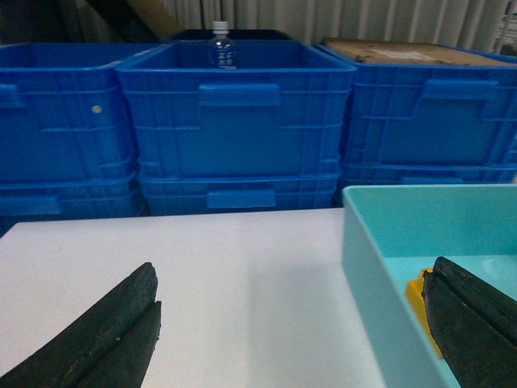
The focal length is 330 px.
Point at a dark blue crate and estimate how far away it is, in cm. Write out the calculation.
Position in the image: (266, 117)
Endpoints: (130, 109), (343, 109)
Apparent size = 343 - 130 = 213 px
Real size ≈ 29.5 cm
Depth = focal length · real size / apparent size = 330 · 29.5 / 213 = 45.7 cm
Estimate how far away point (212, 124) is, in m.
0.457
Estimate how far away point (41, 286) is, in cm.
38.1
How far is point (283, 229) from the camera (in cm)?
47.5
